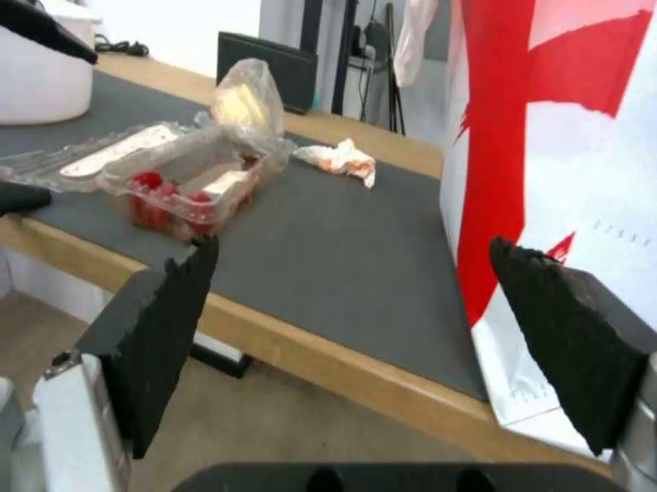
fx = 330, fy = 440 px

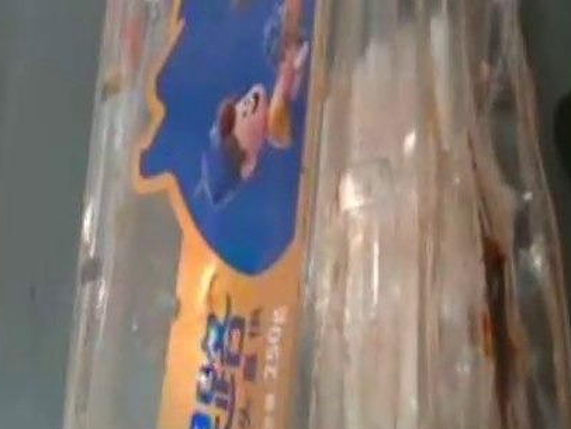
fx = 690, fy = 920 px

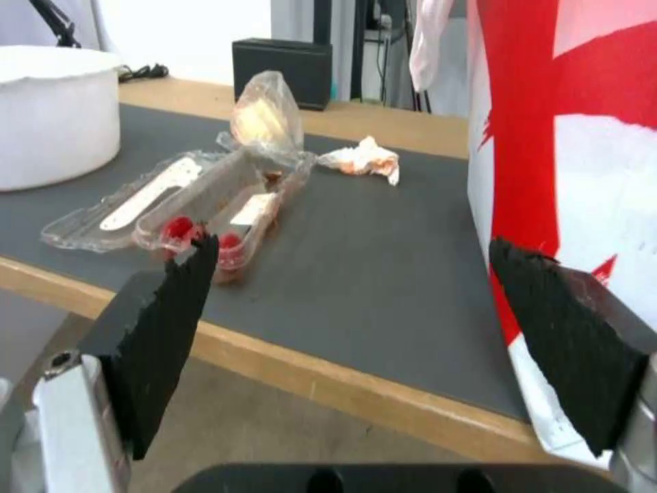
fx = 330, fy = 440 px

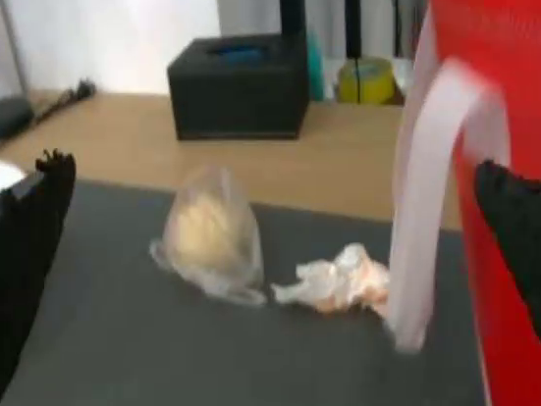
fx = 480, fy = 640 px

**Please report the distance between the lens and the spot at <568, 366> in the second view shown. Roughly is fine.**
Roughly 120 mm from the viewpoint.

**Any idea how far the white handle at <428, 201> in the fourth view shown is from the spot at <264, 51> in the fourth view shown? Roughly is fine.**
They're about 606 mm apart.

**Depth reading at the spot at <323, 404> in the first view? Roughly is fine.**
Close to 1197 mm.

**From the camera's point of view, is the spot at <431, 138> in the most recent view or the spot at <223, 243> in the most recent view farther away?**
The spot at <223, 243> in the most recent view is further away.

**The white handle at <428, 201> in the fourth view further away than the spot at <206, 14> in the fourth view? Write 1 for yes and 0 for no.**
0

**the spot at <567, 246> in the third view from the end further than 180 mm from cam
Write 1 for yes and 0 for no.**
0

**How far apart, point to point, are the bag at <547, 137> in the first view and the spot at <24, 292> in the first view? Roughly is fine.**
Around 1748 mm.

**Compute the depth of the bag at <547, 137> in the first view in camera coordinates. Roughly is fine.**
Its depth is about 164 mm.

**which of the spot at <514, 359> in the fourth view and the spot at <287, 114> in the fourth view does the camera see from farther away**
The spot at <287, 114> in the fourth view is further away.

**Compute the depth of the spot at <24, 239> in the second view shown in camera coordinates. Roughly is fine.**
The depth is 237 mm.

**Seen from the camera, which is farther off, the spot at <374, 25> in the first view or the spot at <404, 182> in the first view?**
The spot at <374, 25> in the first view is the more distant one.

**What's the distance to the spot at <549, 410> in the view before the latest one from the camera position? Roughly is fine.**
Roughly 180 mm.

